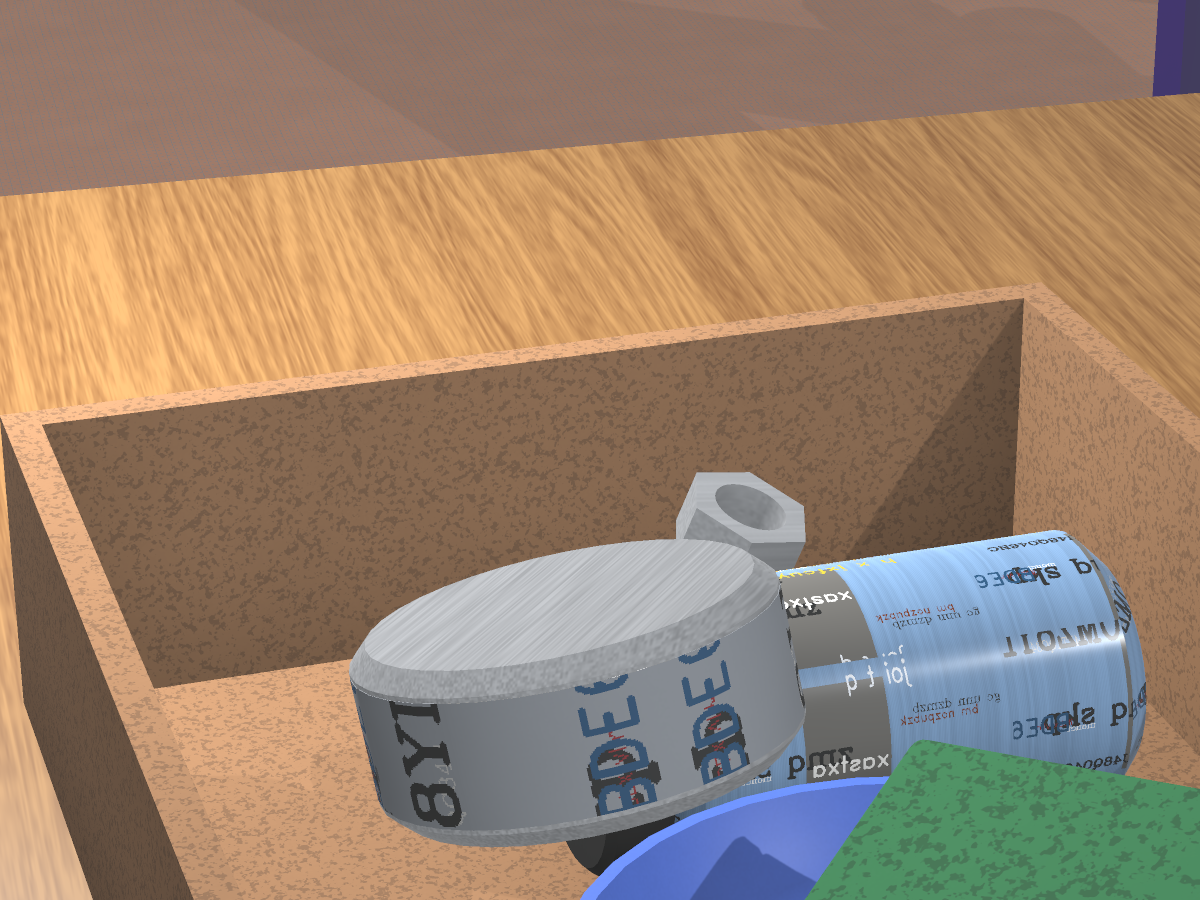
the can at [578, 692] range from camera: 0.644 m
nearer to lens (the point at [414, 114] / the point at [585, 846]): the point at [585, 846]
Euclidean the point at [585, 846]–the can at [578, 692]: 0.117 m
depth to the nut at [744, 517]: 0.797 m
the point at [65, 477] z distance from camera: 0.815 m
